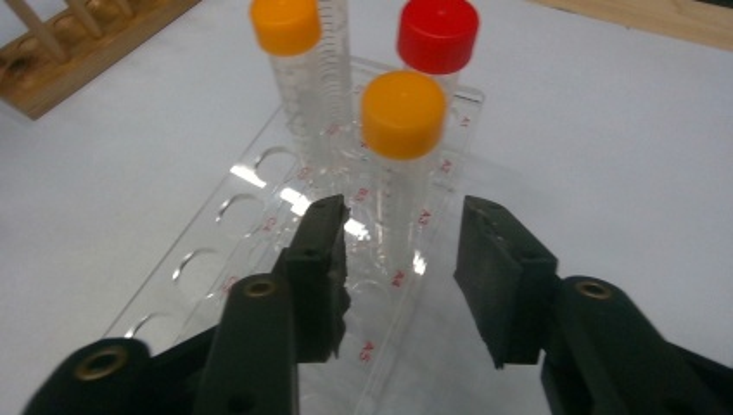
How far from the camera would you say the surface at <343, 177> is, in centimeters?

14.4 cm

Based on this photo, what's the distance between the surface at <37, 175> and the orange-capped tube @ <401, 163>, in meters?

0.258 m

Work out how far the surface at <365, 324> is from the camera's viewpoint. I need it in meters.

0.114 m

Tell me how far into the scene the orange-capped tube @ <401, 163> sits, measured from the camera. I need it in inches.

3.8 in

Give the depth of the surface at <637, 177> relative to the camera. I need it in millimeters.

219 mm

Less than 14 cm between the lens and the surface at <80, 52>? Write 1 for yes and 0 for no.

0

